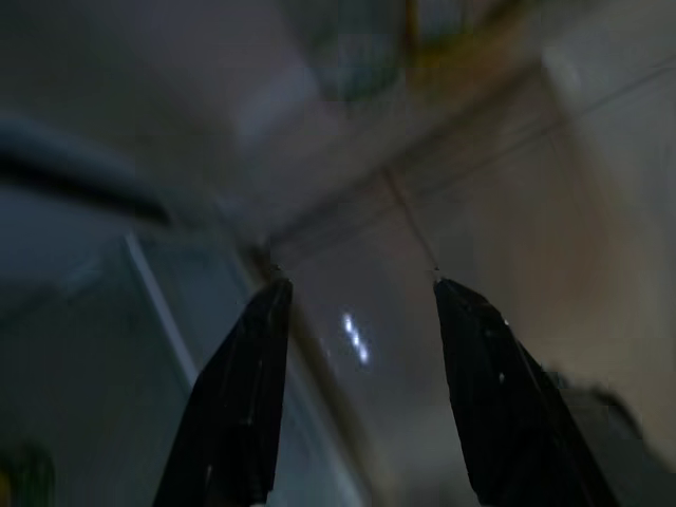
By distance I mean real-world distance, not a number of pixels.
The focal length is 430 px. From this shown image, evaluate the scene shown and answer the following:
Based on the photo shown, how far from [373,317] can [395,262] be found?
3.31 inches

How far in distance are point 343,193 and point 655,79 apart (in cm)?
43.7

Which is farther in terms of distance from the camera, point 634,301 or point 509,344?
point 634,301

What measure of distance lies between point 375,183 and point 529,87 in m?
0.249

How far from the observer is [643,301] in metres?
0.546

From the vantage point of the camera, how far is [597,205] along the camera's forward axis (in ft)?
1.865

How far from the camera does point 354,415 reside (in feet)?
1.975

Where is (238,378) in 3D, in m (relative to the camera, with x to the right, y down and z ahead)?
(-0.017, 0.022, 0.075)

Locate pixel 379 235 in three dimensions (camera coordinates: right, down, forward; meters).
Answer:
(0.059, -0.021, 0.626)

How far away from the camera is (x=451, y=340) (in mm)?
99

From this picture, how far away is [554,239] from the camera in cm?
57.6

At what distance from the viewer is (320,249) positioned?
2.103ft

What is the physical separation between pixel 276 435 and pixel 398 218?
55.0cm

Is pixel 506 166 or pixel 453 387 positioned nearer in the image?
pixel 453 387

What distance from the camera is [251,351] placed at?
0.265 ft

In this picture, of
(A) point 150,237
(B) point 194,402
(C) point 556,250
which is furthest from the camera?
(C) point 556,250

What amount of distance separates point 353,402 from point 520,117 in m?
0.459

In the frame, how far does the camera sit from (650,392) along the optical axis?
0.530m

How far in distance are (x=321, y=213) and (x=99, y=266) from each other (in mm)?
314

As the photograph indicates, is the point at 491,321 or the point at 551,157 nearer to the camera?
the point at 491,321

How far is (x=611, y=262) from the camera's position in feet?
1.835

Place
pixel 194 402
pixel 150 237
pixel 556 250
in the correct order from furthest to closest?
pixel 556 250 → pixel 150 237 → pixel 194 402

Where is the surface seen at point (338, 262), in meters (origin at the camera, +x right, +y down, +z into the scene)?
(0.000, 0.018, 0.634)
